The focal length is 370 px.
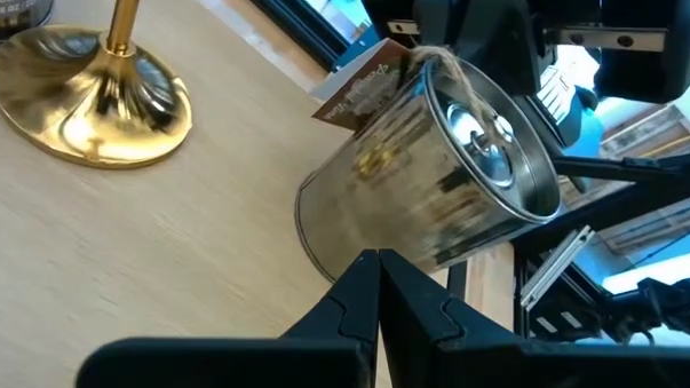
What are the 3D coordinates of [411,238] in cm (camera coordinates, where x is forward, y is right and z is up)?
(15.2, 2.7, -1.8)

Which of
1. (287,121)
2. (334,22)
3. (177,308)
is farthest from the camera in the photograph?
(334,22)

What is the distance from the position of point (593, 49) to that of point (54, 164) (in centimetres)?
25.4

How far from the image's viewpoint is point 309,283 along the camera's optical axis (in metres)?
0.169

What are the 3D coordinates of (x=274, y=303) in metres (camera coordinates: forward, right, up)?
(0.153, -0.030, -0.046)

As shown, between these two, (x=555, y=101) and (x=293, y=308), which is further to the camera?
(x=555, y=101)

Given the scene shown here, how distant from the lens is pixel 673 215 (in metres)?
3.179

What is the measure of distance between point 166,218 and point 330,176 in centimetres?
7.1

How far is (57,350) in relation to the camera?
0.105m

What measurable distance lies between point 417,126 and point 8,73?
0.479 feet

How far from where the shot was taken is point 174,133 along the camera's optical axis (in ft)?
0.510

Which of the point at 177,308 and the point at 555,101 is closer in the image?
the point at 177,308

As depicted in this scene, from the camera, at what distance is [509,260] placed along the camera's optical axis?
59.7cm

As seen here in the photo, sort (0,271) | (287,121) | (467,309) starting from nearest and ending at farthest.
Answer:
(467,309)
(0,271)
(287,121)

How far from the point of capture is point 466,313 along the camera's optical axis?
0.221 ft

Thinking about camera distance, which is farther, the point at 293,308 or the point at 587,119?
the point at 587,119

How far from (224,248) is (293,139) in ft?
0.271

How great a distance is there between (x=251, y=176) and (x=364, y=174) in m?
0.059

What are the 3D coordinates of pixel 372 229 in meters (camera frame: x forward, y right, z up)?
(0.157, 0.012, -0.015)

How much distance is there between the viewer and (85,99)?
13.4 centimetres

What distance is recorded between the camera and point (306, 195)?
0.184 m

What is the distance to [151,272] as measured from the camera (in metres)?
0.130

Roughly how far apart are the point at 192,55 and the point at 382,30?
143 mm
